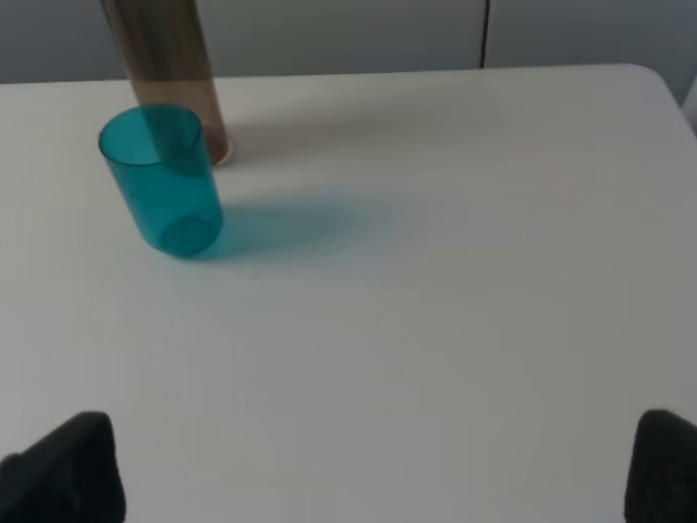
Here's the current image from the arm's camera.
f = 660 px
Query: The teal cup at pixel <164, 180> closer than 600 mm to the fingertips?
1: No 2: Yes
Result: 2
